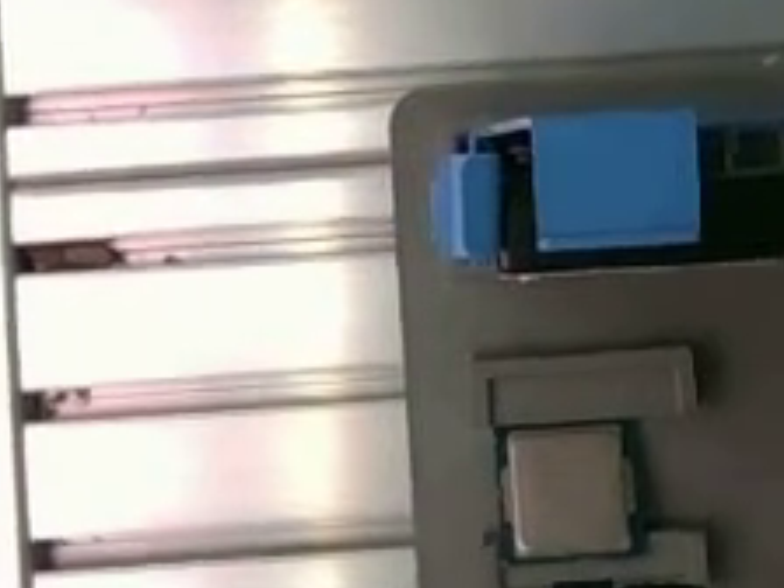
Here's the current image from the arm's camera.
Measure the width of the square silver processor chip at pixel x=565, y=484 from the image. Answer in a sentence.
Answer: The estimated width of the square silver processor chip at pixel x=565, y=484 is 0.032 m.
What's the range from the camera to the square silver processor chip at pixel x=565, y=484? Answer in a sentence.
Answer: In camera coordinates, the square silver processor chip at pixel x=565, y=484 has a depth of 0.358 m.
